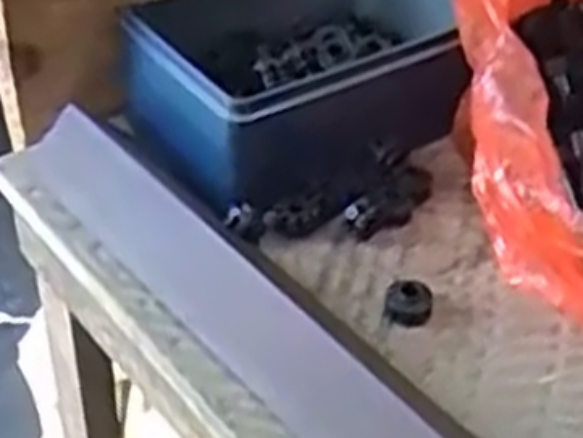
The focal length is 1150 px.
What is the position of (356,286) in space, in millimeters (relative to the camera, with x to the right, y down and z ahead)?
(27, 28, 477)

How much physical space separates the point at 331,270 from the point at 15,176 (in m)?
0.152

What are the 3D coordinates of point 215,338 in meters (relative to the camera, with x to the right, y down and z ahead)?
(-0.029, 0.046, 0.446)

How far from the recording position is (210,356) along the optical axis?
17.39 inches

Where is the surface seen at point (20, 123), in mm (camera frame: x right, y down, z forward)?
(-123, -43, 540)

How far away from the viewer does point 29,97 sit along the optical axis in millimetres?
530

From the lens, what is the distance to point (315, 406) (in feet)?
1.354

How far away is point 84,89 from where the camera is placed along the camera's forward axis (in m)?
0.544

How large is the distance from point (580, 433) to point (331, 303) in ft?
0.371

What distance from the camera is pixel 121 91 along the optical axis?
0.550 m

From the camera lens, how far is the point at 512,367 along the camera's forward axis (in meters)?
0.445

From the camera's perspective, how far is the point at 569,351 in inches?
17.83

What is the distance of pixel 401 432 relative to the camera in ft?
1.274

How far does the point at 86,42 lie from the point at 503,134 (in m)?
0.192

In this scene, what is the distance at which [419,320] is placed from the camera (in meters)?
0.459

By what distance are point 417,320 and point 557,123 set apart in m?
0.126
